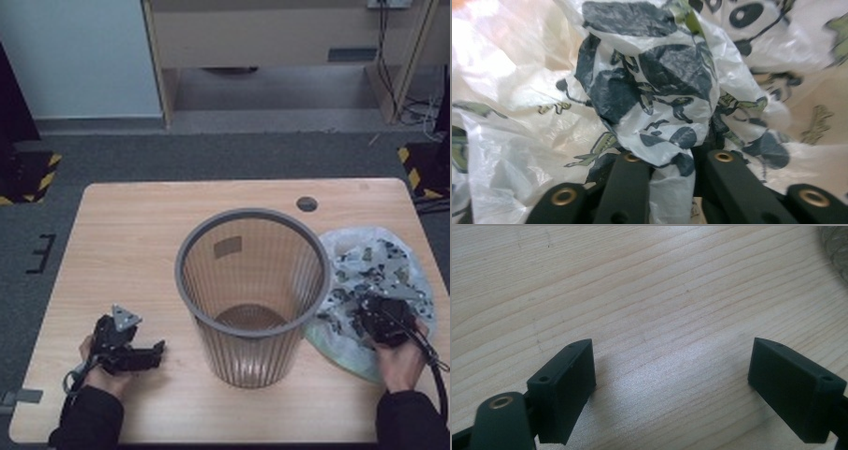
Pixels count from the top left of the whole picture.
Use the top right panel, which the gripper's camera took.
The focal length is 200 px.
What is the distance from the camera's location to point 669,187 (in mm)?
74

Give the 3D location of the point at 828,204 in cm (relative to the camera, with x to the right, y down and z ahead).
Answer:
(4.7, 2.5, 5.3)

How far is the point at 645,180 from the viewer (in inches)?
2.48

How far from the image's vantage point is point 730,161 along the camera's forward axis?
0.07 meters

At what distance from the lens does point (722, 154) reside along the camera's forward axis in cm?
7.7

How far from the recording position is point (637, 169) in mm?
69

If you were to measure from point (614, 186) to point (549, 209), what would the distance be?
0.02 meters

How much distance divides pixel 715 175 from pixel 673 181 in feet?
0.05

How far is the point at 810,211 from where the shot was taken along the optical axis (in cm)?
5.2

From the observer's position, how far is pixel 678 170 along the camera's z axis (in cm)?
7.5

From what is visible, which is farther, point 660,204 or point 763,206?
point 660,204

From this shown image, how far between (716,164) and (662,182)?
2.0 centimetres

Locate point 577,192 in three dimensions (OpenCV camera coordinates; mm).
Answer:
(-21, 24, 60)

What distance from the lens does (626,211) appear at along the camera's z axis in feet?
0.17

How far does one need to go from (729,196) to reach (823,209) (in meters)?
0.02

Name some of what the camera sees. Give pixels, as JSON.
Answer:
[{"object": "bag", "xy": [653, 84]}]
